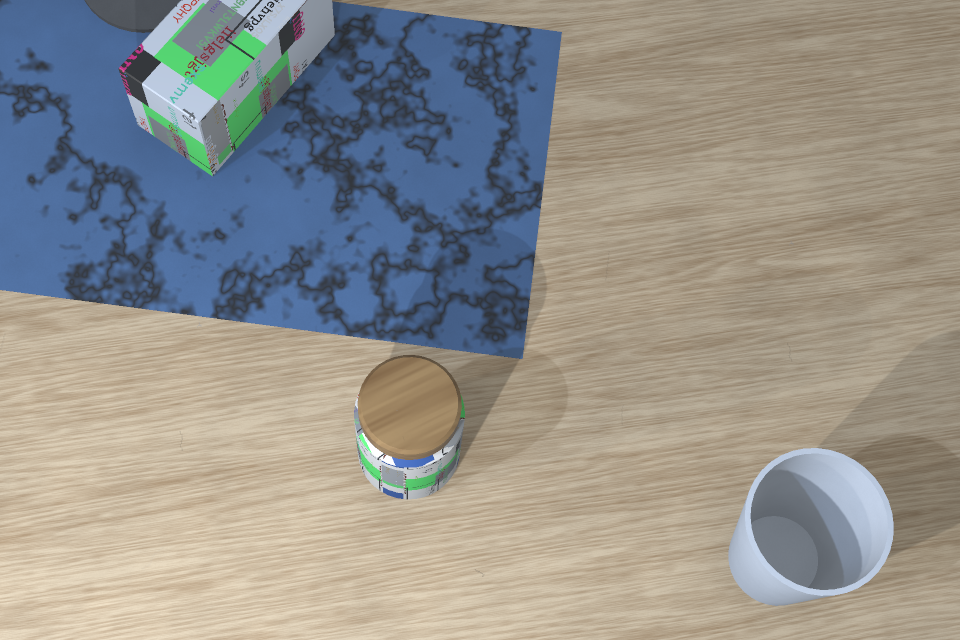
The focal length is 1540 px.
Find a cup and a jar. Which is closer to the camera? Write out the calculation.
Cup: at (810, 529), depth ≈ 89.4 cm
Jar: at (409, 426), depth ≈ 81.1 cm
Depths: 81.1 < 89.4
Closer to the camera: jar
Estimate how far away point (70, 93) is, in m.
0.977
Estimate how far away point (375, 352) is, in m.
0.928
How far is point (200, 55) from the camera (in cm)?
90.8
